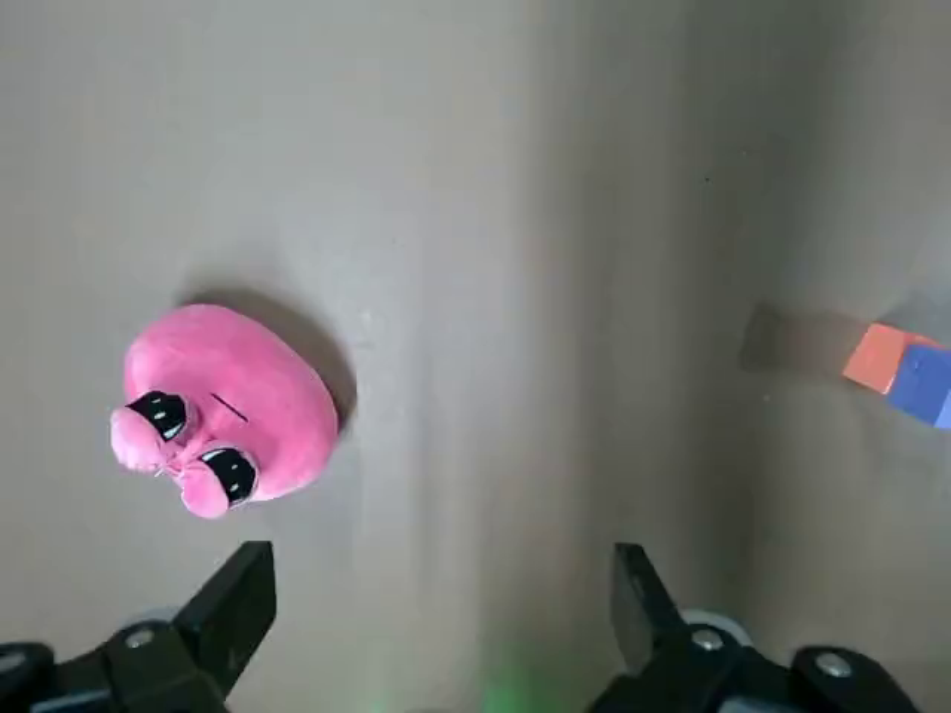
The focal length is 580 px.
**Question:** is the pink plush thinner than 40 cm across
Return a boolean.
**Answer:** True

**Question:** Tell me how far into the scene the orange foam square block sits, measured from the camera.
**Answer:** Approximately 56.1 cm

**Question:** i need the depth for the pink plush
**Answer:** Approximately 45.2 cm

